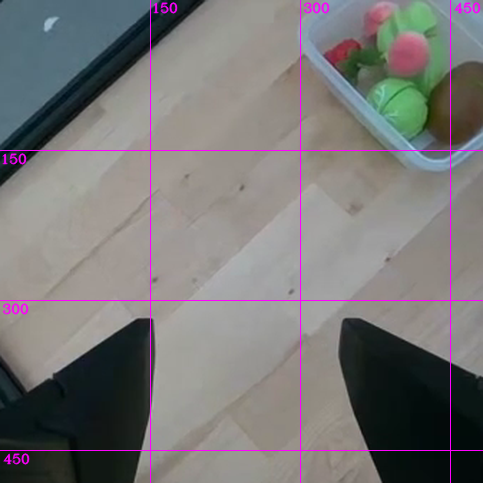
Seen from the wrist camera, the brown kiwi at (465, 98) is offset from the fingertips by 18.5 centimeters to the right.
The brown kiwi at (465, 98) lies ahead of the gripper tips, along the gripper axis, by 27.8 centimeters.
